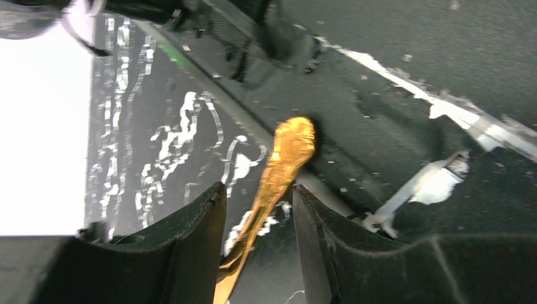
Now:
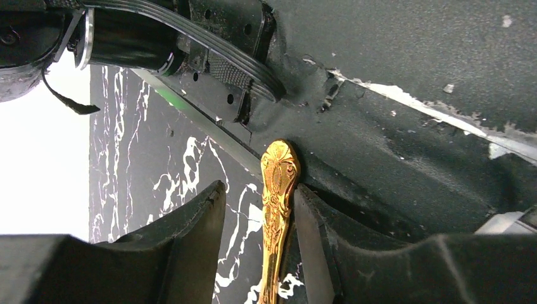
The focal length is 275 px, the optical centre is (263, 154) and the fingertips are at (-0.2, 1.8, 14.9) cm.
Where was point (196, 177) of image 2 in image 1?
[193, 128]
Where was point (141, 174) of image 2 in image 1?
[141, 126]
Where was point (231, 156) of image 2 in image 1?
[225, 110]
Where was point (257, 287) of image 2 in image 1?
[239, 226]
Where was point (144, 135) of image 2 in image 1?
[146, 89]
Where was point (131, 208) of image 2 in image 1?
[128, 158]
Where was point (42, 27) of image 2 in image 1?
out of view
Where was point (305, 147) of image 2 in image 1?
[290, 104]
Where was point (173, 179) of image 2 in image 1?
[171, 131]
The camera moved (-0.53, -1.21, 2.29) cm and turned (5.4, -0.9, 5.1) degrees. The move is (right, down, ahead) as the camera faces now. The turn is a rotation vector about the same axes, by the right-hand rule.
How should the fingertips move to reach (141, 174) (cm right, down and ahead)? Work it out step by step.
Match in image 1: (141, 126)
Lens distortion: small, but there's too little parallax to triangulate reliably
Depth ≈ 29.2 cm
Right of the camera = (x − centre x) × depth ÷ focal length = (141 − 263) × 29.2 ÷ 275 = -13.0 cm
Down from the camera = (y − centre y) × depth ÷ focal length = (174 − 154) × 29.2 ÷ 275 = 2.1 cm
From the fingertips = (right, down, depth) − fingertips = (-13.0, 2.1, 29.2) − (-0.2, 1.8, 14.9) = (-12.8, 0.3, 14.3) cm
If I closed now, would that point be between the fingertips? no
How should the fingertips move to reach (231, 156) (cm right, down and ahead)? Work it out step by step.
Match in image 1: (225, 110)
Lens distortion: small
With the camera's turn undone = (225, 110) rotated by (-5.4, 0.9, -5.1) degrees = (227, 140)
Parallax in y = 140 − 156 = -16 px
Pixels from centre = 140 − 154 = -14 px
Depth = (focal length × move down − pixels from centre × move ahead) ÷ parallax = (275 × (-1.21) − (-14) × 2.29) ÷ (-16) = (-332.75 − (-32.06)) ÷ (-16) = -300.69 ÷ (-16) = 18.8 cm
Right of the camera = (x − centre x) × depth ÷ focal length = (231 − 263) × 18.8 ÷ 275 = -2.2 cm
Down from the camera = (y − centre y) × depth ÷ focal length = (156 − 154) × 18.8 ÷ 275 = 0.1 cm
From the fingertips = (right, down, depth) − fingertips = (-2.2, 0.1, 18.8) − (-0.2, 1.8, 14.9) = (-2.0, -1.7, 3.9) cm
If I closed now, would that point be between the fingertips? no
